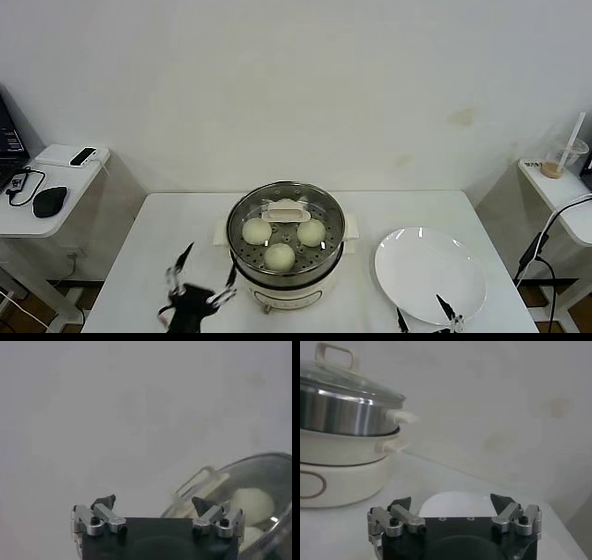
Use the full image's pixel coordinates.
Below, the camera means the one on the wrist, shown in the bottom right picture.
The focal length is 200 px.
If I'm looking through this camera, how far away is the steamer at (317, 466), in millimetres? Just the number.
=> 309
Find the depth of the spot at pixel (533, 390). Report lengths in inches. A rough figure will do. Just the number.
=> 25
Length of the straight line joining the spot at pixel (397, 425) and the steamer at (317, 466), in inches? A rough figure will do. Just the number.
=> 7
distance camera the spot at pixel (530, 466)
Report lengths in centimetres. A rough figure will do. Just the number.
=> 69
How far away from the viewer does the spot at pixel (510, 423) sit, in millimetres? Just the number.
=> 667
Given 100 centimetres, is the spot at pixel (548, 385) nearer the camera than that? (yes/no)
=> Yes
